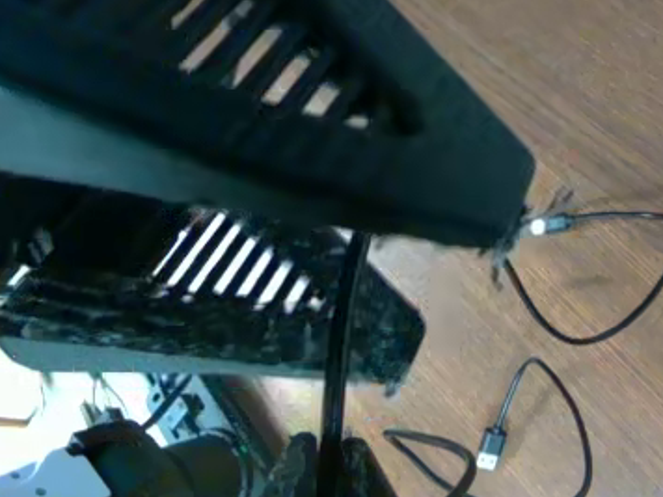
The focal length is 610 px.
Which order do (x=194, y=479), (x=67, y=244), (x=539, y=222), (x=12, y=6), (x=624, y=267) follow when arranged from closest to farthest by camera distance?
(x=12, y=6) → (x=67, y=244) → (x=624, y=267) → (x=539, y=222) → (x=194, y=479)

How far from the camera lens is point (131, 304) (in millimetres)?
113

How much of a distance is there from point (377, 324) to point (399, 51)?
2.26 inches

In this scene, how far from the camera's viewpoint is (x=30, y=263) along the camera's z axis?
0.392ft

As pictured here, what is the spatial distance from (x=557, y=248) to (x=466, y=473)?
16.6 cm

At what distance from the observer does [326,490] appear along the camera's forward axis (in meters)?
0.081

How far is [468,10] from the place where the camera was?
0.431 metres

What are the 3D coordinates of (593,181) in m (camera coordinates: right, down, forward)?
(0.166, -0.043, 0.381)

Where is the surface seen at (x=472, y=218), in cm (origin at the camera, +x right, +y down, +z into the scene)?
(1.5, -0.3, 6.6)

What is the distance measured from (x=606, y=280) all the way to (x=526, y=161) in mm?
338

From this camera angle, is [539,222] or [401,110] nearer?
[401,110]

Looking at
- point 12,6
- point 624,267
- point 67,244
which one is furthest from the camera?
point 624,267

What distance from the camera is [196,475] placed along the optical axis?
0.441 metres

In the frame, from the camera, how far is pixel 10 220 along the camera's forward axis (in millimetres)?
109

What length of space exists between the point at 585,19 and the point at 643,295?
0.180m

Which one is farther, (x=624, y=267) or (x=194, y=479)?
(x=194, y=479)

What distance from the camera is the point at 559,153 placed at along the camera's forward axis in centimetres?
39.3

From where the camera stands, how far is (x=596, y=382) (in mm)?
375

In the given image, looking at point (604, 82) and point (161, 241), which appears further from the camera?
point (604, 82)

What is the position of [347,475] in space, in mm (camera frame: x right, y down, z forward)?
(2, 29, 77)

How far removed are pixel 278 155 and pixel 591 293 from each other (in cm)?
36.3

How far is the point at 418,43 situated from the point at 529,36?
374 millimetres

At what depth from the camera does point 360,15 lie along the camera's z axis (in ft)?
0.241
